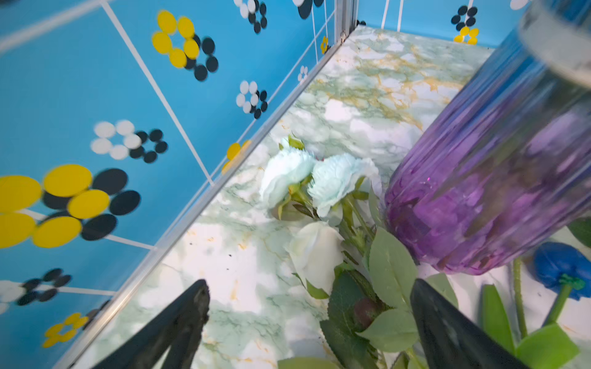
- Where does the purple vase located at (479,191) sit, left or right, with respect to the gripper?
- Pretty sure it's right.
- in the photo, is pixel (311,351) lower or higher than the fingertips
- Pixel (311,351) is lower in the photo.
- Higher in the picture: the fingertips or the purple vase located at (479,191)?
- The purple vase located at (479,191) is higher in the picture.
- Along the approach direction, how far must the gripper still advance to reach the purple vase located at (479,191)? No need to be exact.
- I'd say 4 cm.
